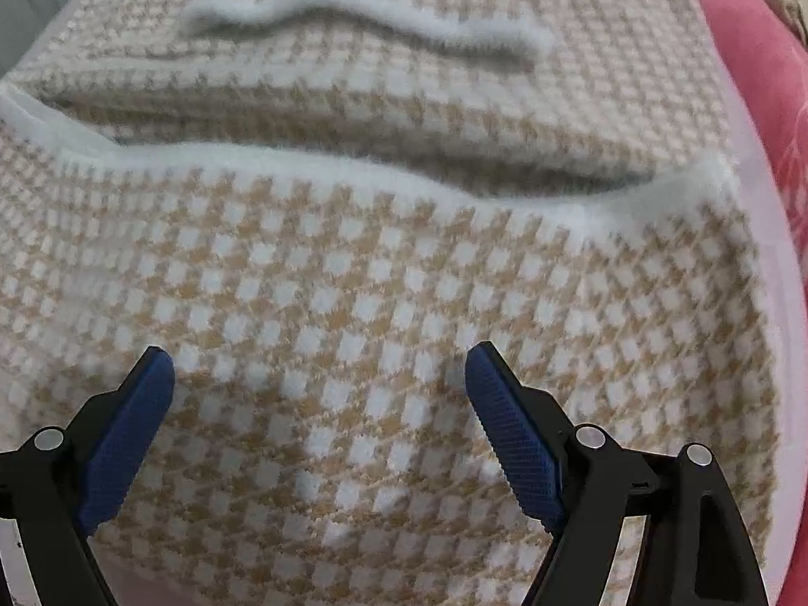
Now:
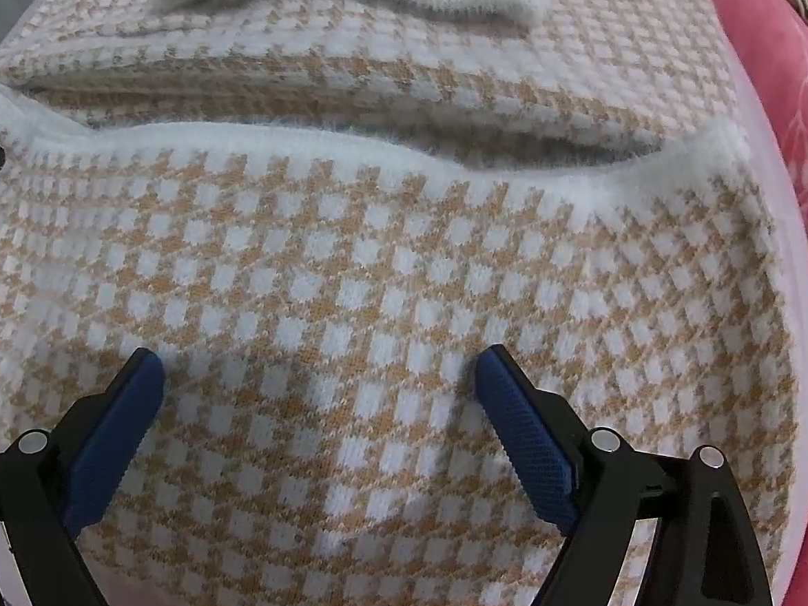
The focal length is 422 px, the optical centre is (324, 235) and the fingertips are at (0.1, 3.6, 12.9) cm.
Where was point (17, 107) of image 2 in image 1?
[42, 118]
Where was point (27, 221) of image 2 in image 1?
[57, 229]
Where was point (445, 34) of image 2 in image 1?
[455, 69]
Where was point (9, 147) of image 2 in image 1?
[32, 154]
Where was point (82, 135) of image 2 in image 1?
[111, 150]
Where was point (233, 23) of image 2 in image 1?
[257, 50]
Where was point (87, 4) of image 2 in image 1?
[115, 23]
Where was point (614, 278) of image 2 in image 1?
[606, 299]
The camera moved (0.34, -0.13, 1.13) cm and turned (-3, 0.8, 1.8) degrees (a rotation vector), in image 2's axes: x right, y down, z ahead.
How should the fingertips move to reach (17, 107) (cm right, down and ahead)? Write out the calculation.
Match in image 1: (42, 118)
Lens distortion: too large to triangulate
Depth by eye ≈ 15.6 cm
Right of the camera ≈ -14.8 cm
Down from the camera ≈ -6.2 cm
Offset = (right, down, depth) - fingertips = (-14.8, -6.2, 15.6) - (0.1, 3.6, 12.9) = (-14.9, -9.8, 2.7) cm
Between the fingers? no
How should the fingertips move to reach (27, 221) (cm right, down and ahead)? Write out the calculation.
Match in image 1: (57, 229)
Lens distortion: too large to triangulate
Depth by eye ≈ 13.5 cm
Right of the camera ≈ -11.6 cm
Down from the camera ≈ -0.6 cm
Offset = (right, down, depth) - fingertips = (-11.6, -0.6, 13.5) - (0.1, 3.6, 12.9) = (-11.7, -4.2, 0.6) cm
Between the fingers? no
